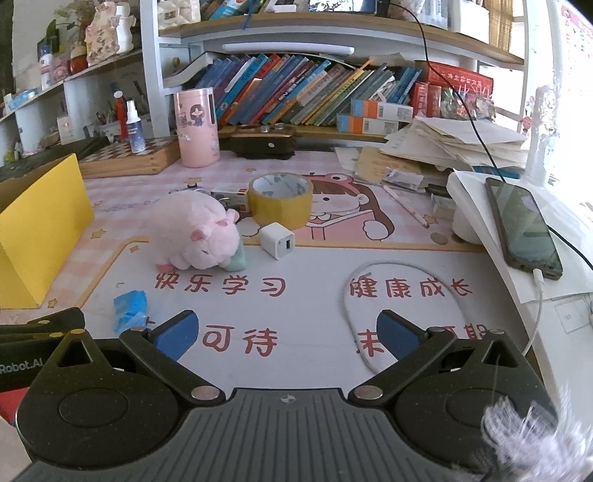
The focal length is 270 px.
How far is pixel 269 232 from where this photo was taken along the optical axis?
0.950 ft

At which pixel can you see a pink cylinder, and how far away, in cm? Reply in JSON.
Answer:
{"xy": [196, 126], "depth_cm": 48.5}

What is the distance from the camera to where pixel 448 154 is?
0.428m

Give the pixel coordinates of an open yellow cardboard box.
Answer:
(37, 230)

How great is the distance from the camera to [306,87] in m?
0.595

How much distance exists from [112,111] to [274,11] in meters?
0.621

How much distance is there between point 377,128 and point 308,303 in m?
0.506

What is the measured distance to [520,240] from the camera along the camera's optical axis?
200 millimetres

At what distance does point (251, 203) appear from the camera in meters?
0.351

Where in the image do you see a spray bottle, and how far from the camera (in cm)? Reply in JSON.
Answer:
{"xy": [134, 128], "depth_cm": 48.1}

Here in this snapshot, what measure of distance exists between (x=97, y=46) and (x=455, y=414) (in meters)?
0.883

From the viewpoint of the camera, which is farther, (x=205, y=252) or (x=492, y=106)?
(x=492, y=106)

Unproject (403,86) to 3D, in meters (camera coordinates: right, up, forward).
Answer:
(0.292, 0.397, 0.560)

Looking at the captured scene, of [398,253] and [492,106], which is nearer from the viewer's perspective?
[398,253]

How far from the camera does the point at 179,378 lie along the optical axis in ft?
0.195

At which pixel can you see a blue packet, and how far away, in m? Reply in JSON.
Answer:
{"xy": [128, 310], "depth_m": 0.205}

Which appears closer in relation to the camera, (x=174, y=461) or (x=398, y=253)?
(x=174, y=461)

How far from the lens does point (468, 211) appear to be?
0.263 meters

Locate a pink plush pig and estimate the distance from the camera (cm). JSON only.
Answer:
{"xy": [196, 234], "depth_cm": 22.6}

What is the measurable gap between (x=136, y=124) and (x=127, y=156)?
0.075m

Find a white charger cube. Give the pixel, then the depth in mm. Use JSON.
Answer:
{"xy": [277, 240], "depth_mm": 281}

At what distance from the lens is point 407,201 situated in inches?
15.68

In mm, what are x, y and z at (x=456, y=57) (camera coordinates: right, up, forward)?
(547, 608, 606)
